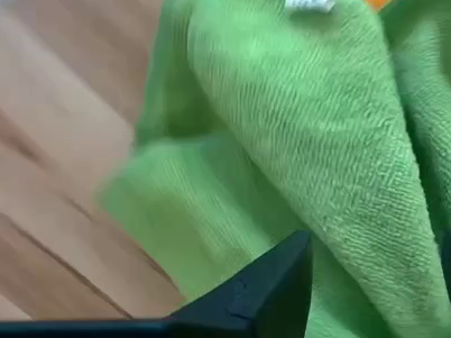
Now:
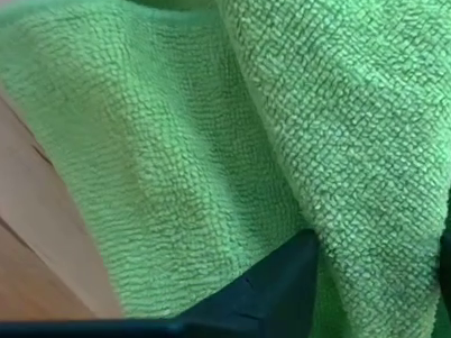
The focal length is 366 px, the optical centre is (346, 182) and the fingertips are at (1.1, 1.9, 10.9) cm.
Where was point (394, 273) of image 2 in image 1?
[396, 257]
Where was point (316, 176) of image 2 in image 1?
[317, 208]
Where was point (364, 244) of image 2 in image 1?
[366, 245]
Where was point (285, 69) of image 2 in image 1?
[274, 144]
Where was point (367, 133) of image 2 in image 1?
[340, 165]
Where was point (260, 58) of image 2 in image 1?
[258, 144]
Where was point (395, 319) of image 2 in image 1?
[411, 297]
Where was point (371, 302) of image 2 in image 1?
[388, 288]
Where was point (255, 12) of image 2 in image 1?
[246, 117]
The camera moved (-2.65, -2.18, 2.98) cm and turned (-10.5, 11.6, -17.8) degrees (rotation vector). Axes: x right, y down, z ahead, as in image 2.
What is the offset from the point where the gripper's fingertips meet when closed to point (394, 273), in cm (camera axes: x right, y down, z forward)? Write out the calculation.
In image 1: (396, 257)
Lens distortion: small
Without the rotation = (396, 257) rotated by (10.5, -11.6, 17.8) degrees = (308, 190)
Parallax in x = 308 - 394 = -86 px
Pixels from centre = 308 - 346 = -38 px
Depth = (focal length × move right - pixels from centre × move ahead) / parallax = (366 × (-2.65) - (-38) × 2.98) / (-86) = (-969.9 - (-113.24)) / (-86) = -856.66 / (-86) = 10.0 cm
Right of the camera = (x - centre x) × depth / focal length = (394 - 346) × 10.0 / 366 = 1.3 cm
Down from the camera = (y - centre y) × depth / focal length = (273 - 182) × 10.0 / 366 = 2.5 cm
Offset = (right, down, depth) - fingertips = (1.3, 2.5, 10.0) - (1.1, 1.9, 10.9) = (0.2, 0.6, -0.9) cm
Is that point where the fingertips would close? yes
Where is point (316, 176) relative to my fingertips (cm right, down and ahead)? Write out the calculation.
In image 1: (317, 208)
Lens distortion: small
Without the rotation = (317, 208) rotated by (10.5, -11.6, 17.8) degrees = (244, 119)
Parallax in x = 244 - 316 = -72 px
Pixels from centre = 244 - 346 = -102 px
Depth = (focal length × move right - pixels from centre × move ahead) / parallax = (366 × (-2.65) - (-102) × 2.98) / (-72) = (-969.9 - (-303.96)) / (-72) = -665.94 / (-72) = 9.2 cm
Right of the camera = (x - centre x) × depth / focal length = (316 - 346) × 9.2 / 366 = -0.8 cm
Down from the camera = (y - centre y) × depth / focal length = (176 - 182) × 9.2 / 366 = -0.2 cm
Offset = (right, down, depth) - fingertips = (-0.8, -0.2, 9.2) - (1.1, 1.9, 10.9) = (-1.9, -2.1, -1.7) cm
Is that point where the fingertips would close? no
